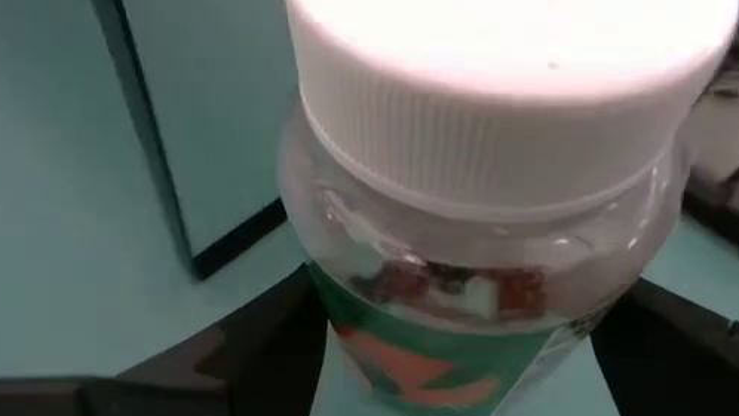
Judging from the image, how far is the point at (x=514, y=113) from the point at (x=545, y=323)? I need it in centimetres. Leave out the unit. 3.3
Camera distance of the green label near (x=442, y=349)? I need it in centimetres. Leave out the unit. 7.1
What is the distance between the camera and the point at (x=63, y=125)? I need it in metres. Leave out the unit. 0.243
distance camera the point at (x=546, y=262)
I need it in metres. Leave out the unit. 0.060
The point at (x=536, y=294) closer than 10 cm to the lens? yes
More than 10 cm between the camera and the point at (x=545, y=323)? no
